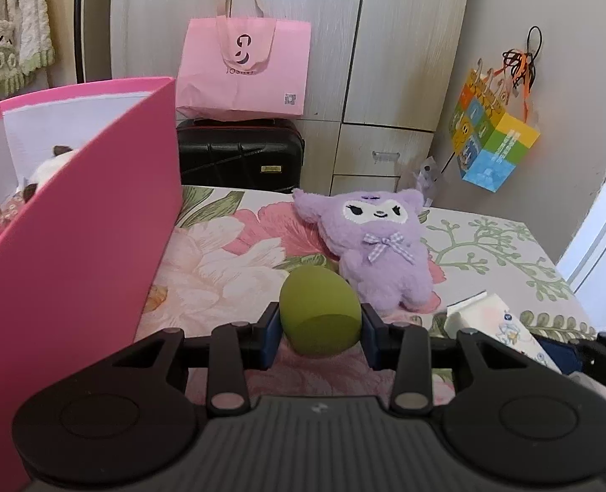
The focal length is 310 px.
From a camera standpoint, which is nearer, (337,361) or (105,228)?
(105,228)

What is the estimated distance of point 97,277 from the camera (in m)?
0.115

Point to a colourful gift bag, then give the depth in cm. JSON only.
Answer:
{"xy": [489, 142], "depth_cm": 55.4}

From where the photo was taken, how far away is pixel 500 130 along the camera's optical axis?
1.713 ft

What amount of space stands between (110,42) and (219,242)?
2.834ft

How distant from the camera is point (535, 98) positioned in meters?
0.509

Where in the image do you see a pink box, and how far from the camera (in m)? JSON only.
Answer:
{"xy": [75, 238], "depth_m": 0.095}

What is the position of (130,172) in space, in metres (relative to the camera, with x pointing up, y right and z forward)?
(0.037, -0.089, 0.141)

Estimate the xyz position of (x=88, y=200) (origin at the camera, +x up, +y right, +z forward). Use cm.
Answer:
(1.8, -8.6, 10.4)

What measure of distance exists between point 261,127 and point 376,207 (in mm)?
596

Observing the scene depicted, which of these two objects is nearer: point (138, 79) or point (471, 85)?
point (138, 79)

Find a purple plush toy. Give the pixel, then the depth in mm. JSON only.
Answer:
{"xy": [376, 246], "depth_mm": 194}

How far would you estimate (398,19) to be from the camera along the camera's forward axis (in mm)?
697

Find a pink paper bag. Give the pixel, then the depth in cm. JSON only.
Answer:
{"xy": [242, 75], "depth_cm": 65.4}

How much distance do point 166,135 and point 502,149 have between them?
0.647 meters

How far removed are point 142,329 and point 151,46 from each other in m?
0.832

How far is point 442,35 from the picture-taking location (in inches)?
28.95

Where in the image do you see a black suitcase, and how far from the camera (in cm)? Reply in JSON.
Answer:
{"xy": [239, 154], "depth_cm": 68.9}

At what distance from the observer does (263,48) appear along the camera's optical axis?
25.16 inches

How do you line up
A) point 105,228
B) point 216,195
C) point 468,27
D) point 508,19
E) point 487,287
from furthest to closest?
1. point 468,27
2. point 508,19
3. point 216,195
4. point 487,287
5. point 105,228

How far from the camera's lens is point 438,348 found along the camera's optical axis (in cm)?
9.6

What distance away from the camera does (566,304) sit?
211 millimetres

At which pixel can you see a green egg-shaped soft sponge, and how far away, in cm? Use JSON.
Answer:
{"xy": [318, 312], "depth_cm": 12.8}
